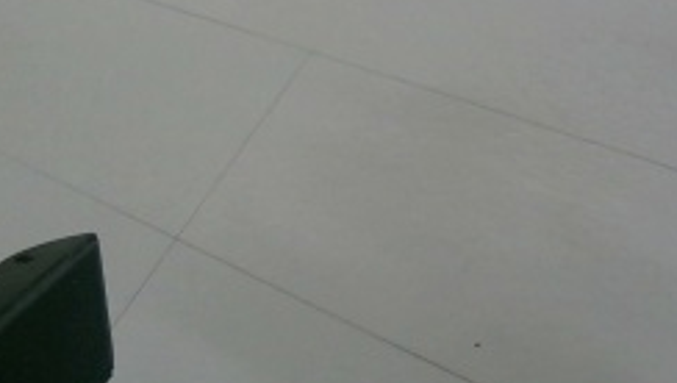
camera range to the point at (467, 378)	17 centimetres
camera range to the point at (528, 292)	18 centimetres
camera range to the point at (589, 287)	18 centimetres
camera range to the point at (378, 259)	20 centimetres
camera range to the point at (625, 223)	19 centimetres
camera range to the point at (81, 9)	28 centimetres
